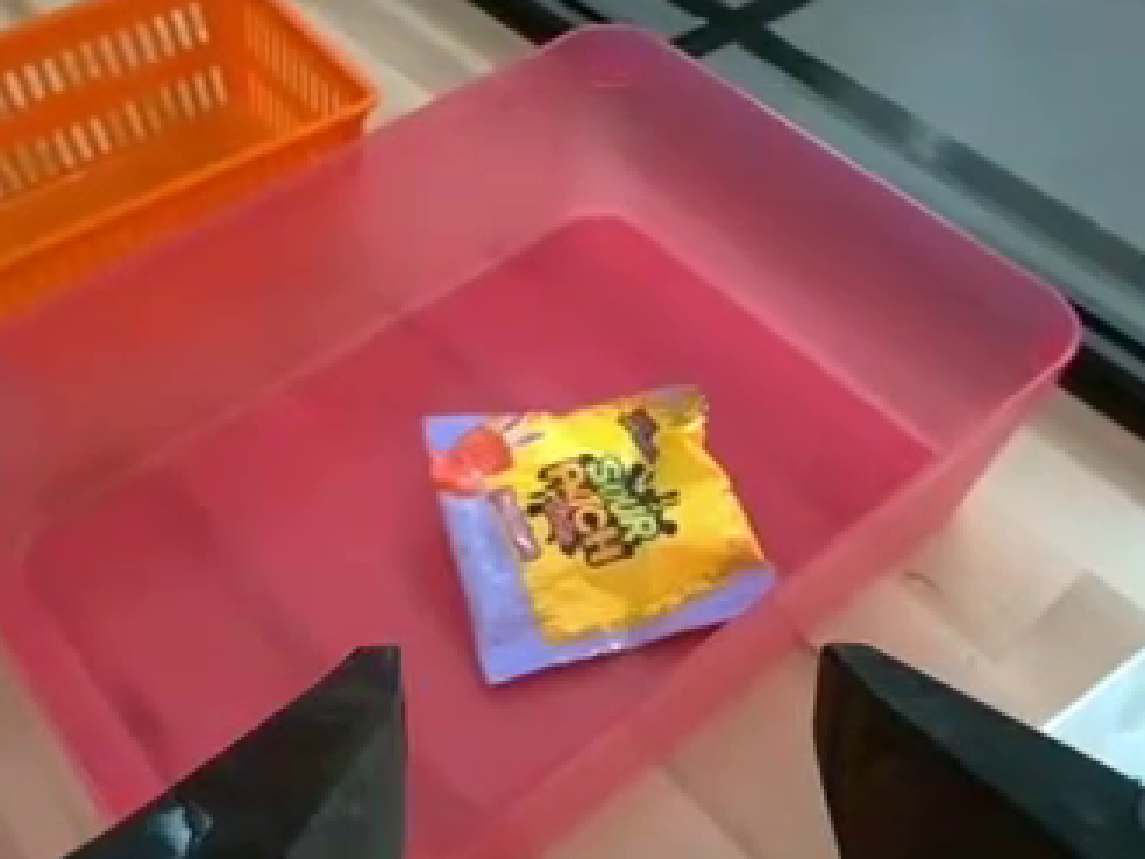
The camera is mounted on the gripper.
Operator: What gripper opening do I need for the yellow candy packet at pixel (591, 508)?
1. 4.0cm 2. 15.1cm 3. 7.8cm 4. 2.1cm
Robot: 3
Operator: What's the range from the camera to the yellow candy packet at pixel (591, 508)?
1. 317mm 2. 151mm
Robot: 1
